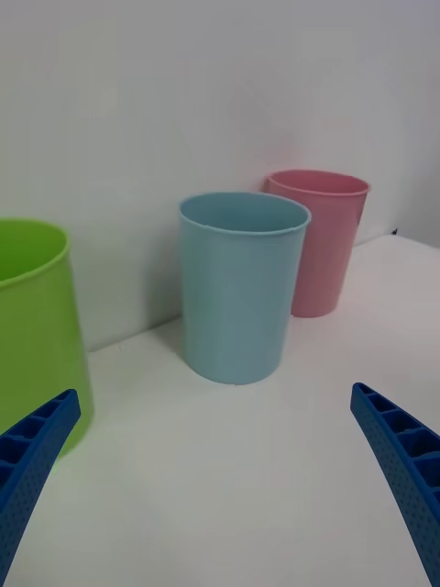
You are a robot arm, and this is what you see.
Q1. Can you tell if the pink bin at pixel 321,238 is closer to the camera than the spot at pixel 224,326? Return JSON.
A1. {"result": false}

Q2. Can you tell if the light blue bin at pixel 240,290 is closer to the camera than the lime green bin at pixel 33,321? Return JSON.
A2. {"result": false}

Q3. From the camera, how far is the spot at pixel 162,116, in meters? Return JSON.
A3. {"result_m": 0.461}

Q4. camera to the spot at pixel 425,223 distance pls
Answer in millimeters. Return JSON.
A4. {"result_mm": 1102}

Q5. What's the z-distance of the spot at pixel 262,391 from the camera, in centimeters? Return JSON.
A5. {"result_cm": 47.9}

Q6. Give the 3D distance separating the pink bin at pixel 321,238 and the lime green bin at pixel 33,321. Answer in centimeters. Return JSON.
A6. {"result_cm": 42.6}

